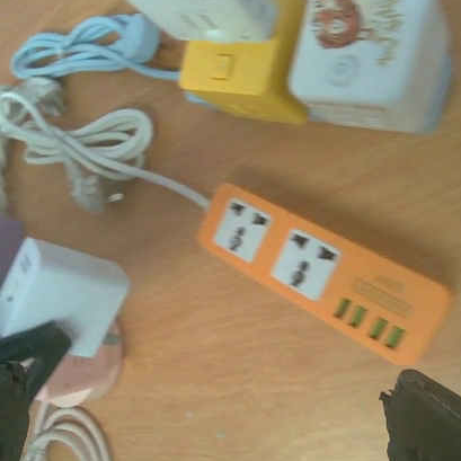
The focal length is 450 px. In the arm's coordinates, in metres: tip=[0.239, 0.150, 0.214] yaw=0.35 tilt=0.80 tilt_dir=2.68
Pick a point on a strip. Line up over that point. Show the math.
Strip: pixel (320, 266)
Spot straight below the gripper: (396, 325)
Gap right in the image ~ -0.041 m
Gap up in the image ~ 0.032 m
Image right, in the arm's axes = (cos(yaw), sin(yaw)) = (cos(0.35), sin(0.35)) = (0.939, 0.343)
Image up, in the arm's axes = (-sin(yaw), cos(yaw)) = (-0.343, 0.939)
Move = gap right * image right + gap up * image up = -0.041 * (0.939, 0.343) + 0.032 * (-0.343, 0.939) = (-0.049, 0.016) m
New position = tip + move = (0.239, 0.150) + (-0.049, 0.016) = (0.190, 0.166) m
Length of the move = sqrt((-0.049)**2 + 0.016**2) = 0.052 m
Lined up already (within 0.02 m)? 0.052 >= 0.02, so no
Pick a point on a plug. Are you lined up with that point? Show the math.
Plug: pixel (62, 290)
Spot straight below the gripper: (396, 325)
Gap right in the image ~ -0.119 m
Gap up in the image ~ 0.019 m
Image right, in the arm's axes = (cos(yaw), sin(yaw)) = (cos(0.35), sin(0.35)) = (0.939, 0.343)
Image up, in the arm's axes = (-sin(yaw), cos(yaw)) = (-0.343, 0.939)
Move = gap right * image right + gap up * image up = -0.119 * (0.939, 0.343) + 0.019 * (-0.343, 0.939) = (-0.118, -0.023) m
New position = tip + move = (0.239, 0.150) + (-0.118, -0.023) = (0.121, 0.127) m
Length of the move = sqrt((-0.118)**2 + (-0.023)**2) = 0.120 m
Lined up (within 0.02 m)? 0.120 >= 0.02, so no
